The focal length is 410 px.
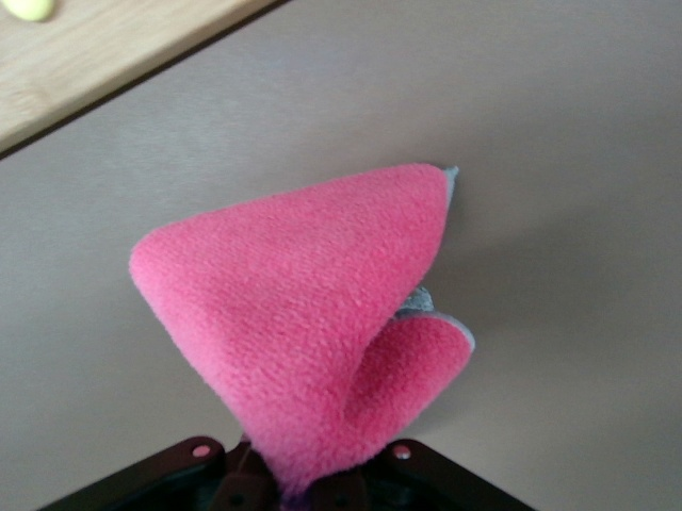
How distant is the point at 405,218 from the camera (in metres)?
0.15

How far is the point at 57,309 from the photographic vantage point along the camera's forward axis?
0.783ft

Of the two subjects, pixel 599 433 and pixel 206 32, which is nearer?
pixel 206 32

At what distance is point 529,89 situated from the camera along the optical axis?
0.20 meters

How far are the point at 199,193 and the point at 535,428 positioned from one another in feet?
0.79

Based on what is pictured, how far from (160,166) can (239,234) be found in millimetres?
101

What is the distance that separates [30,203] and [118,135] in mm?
65

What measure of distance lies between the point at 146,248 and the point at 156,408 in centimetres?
15.8

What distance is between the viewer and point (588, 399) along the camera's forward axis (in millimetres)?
243

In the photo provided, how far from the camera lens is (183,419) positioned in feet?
0.84

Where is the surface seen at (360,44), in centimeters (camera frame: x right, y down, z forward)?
(0.8, -10.2, 19.6)

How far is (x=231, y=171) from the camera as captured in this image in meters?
0.21

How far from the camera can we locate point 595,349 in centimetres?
23.4

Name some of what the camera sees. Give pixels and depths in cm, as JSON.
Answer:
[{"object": "cloth", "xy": [308, 318], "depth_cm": 11.7}]

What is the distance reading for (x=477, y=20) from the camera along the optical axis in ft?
0.63

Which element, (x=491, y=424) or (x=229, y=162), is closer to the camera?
(x=229, y=162)

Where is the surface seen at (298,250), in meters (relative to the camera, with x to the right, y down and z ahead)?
(-0.015, -0.002, 0.136)

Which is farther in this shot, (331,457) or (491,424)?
(491,424)
